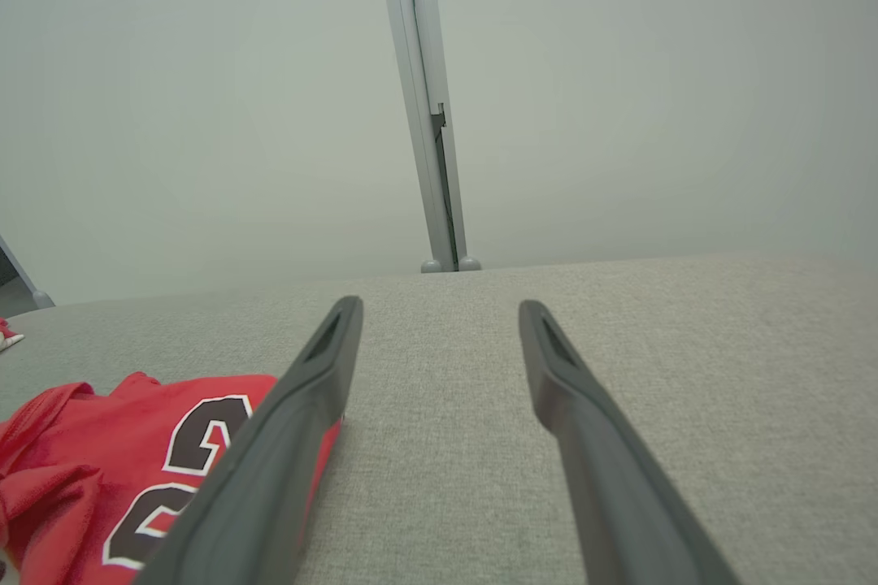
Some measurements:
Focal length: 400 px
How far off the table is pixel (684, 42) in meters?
approximately 0.180 m
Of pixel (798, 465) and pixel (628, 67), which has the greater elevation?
pixel (628, 67)
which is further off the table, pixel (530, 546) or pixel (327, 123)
pixel (327, 123)
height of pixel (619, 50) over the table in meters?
approximately 0.178 m
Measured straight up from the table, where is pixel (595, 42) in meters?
approximately 0.191 m
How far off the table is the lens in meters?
approximately 0.182 m
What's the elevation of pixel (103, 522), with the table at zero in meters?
approximately 0.027 m
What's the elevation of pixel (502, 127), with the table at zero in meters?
approximately 0.094 m
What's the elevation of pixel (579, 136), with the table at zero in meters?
approximately 0.072 m
